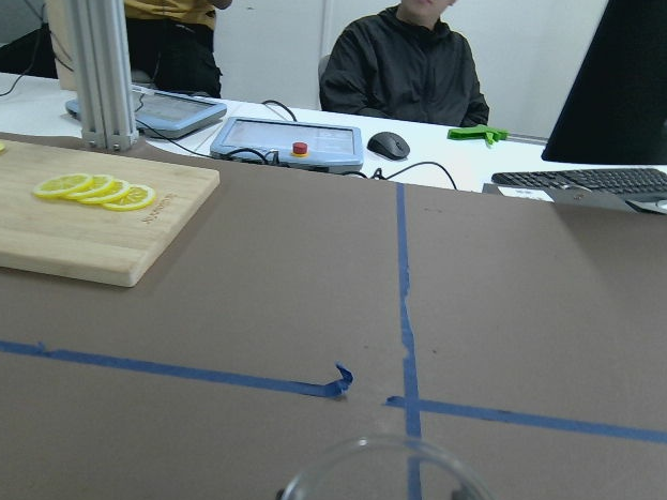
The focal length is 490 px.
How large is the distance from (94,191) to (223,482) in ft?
1.157

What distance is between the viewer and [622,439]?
33.9cm

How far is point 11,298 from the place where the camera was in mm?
401

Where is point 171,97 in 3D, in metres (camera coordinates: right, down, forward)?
(-0.387, -0.365, 1.185)

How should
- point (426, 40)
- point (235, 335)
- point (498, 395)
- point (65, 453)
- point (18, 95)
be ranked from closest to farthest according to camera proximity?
point (65, 453)
point (498, 395)
point (235, 335)
point (18, 95)
point (426, 40)

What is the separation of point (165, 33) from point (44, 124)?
62.8 centimetres

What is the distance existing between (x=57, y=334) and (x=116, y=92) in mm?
377

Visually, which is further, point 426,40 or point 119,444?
point 426,40

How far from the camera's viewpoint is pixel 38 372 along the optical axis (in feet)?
1.109

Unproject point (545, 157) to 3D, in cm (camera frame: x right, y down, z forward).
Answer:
(31.2, -13.6, 72.7)

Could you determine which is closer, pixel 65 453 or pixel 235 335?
pixel 65 453

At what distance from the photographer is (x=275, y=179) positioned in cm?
65.7

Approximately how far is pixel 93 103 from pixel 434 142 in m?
0.781

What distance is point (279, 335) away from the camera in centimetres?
39.5

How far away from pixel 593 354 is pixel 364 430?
0.219m

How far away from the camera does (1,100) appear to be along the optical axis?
1.149 metres

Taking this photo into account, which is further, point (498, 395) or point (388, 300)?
point (388, 300)

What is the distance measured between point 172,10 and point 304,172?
1179 mm

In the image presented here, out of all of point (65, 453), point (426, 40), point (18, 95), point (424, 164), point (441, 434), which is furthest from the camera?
point (426, 40)

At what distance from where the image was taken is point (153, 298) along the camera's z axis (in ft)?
1.379

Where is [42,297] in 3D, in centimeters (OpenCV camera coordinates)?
(-23.8, 3.9, 40.5)

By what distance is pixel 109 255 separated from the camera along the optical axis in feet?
1.434

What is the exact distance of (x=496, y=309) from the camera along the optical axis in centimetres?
45.5
